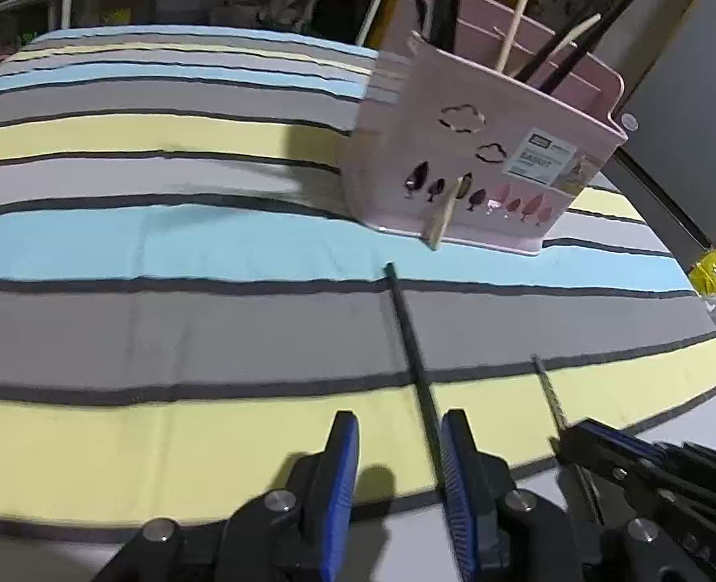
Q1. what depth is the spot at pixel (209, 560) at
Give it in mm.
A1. Maybe 64 millimeters.

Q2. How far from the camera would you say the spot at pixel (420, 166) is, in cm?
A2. 21.0 centimeters from the camera.

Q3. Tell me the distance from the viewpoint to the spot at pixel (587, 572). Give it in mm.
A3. The camera is 57 millimeters from the spot at pixel (587, 572).

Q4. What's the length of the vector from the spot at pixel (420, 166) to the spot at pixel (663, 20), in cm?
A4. Close to 307.6 centimeters.

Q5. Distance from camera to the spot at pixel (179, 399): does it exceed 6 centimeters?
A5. Yes.

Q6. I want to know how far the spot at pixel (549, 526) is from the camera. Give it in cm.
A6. About 6.4 centimeters.

